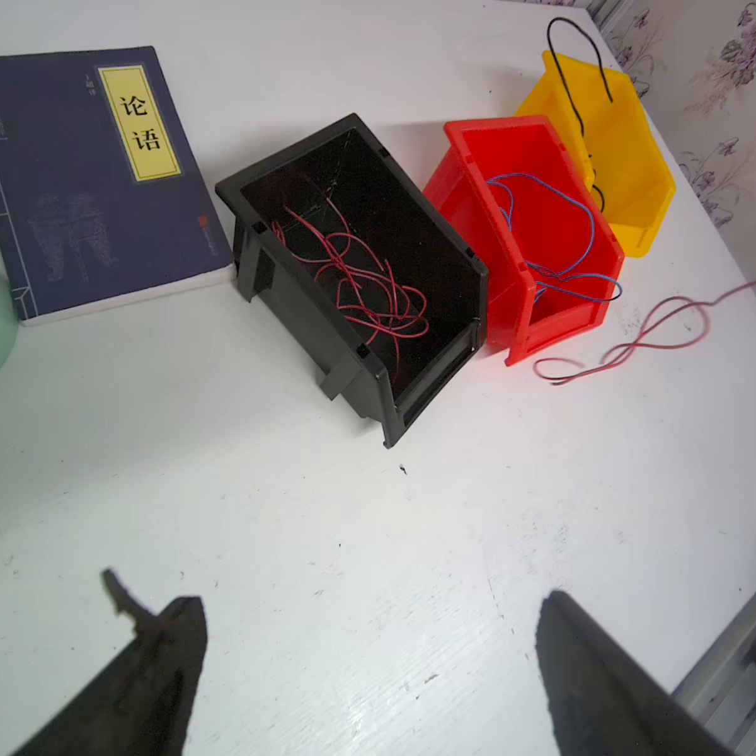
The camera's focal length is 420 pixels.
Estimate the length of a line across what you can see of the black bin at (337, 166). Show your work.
True size ≈ 18.3 cm
Edges: (262, 160), (448, 380)
Size in pixels = √((448 - 262)² + (380 - 160)²) = 288 px
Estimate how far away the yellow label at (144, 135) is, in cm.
32.1
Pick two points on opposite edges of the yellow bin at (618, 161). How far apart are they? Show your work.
True size ≈ 18.9 cm
Edges: (542, 58), (664, 213)
Size in pixels = √((664 - 542)² + (213 - 58)²) = 197 px
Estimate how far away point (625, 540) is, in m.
0.368
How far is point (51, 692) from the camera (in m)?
0.212
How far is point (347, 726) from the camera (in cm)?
25.3
